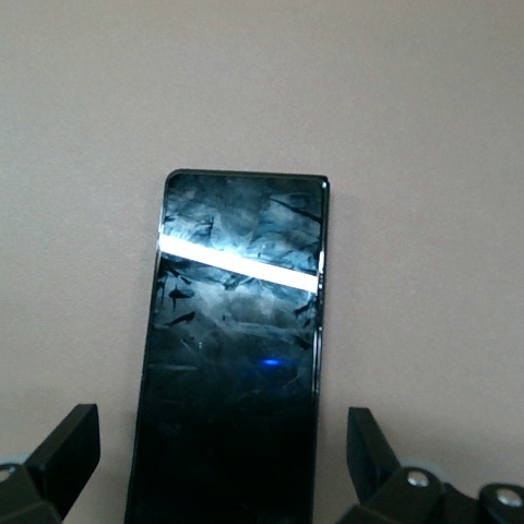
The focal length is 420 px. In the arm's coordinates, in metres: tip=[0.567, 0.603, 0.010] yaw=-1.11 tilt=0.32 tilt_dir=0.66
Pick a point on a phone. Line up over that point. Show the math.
Phone: pixel (224, 448)
Spot straight below the gripper: (227, 417)
Gap right in the image ≈ -0.001 m
Gap up in the image ≈ -0.012 m
Image right, in the arm's axes = (cos(yaw), sin(yaw)) = (cos(-1.11), sin(-1.11)) = (0.445, -0.896)
Image up, in the arm's axes = (-sin(yaw), cos(yaw)) = (0.896, 0.445)
Move = gap right × image right + gap up × image up = -0.001 × (0.445, -0.896) + (-0.012) × (0.896, 0.445) = (-0.011, -0.004) m
New position = tip + move = (0.567, 0.603) + (-0.011, -0.004) = (0.556, 0.599) m
Length of the move = √((-0.011)² + (-0.004)²) = 0.012 m
Lined up before moving (within 0.02 m)? 0.012 < 0.02, so yes
